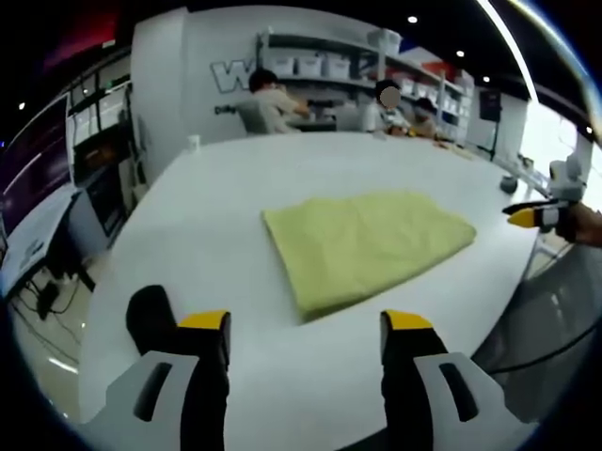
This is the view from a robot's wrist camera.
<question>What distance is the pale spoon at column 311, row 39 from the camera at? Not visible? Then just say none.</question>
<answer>none</answer>
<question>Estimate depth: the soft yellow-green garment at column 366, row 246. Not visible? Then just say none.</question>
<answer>28.7 centimeters</answer>
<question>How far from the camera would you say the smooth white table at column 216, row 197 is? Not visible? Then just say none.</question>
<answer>42.0 centimeters</answer>
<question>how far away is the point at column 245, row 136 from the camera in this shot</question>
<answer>248.2 centimeters</answer>
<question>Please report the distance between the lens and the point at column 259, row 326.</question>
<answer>18.7 centimeters</answer>
